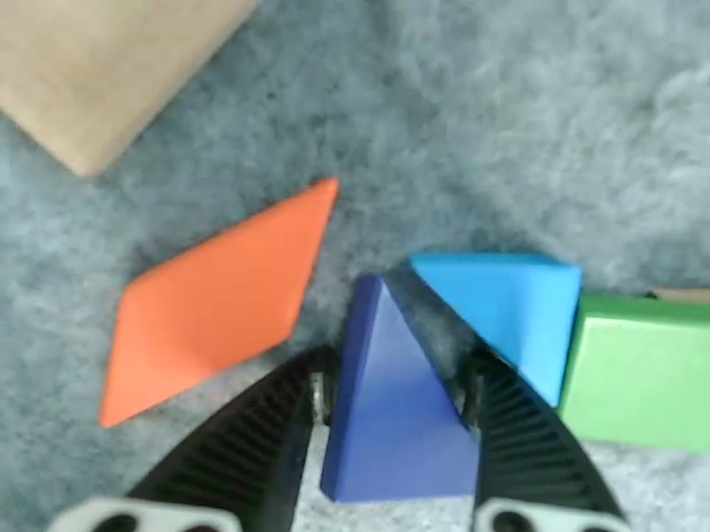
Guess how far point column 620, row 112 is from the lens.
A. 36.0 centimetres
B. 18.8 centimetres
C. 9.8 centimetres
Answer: C
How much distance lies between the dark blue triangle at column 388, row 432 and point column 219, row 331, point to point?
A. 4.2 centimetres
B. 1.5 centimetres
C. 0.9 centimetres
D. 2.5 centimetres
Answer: A
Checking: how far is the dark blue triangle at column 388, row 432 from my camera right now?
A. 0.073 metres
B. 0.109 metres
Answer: B
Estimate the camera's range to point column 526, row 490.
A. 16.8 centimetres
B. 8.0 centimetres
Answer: B
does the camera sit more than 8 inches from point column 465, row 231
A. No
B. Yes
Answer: A
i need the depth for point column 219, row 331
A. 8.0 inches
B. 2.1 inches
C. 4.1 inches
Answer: C
